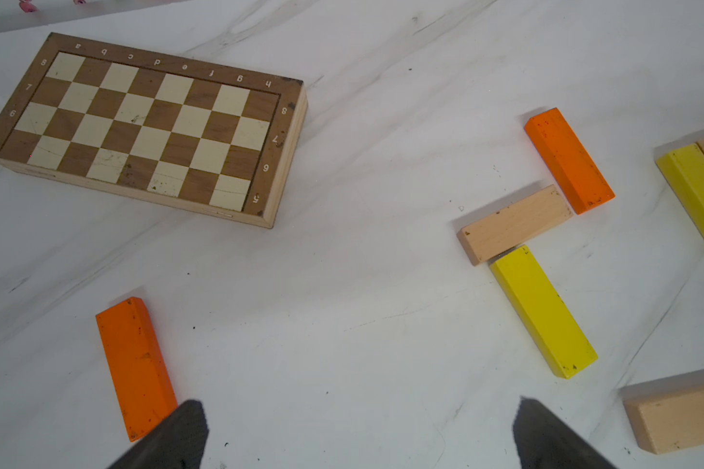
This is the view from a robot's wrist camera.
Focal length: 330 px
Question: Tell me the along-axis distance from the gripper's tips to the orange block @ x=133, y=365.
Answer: 104 millimetres

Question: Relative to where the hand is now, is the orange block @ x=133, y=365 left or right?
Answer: left

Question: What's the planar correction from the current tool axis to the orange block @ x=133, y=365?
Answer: 161 millimetres to the left, then 91 millimetres down

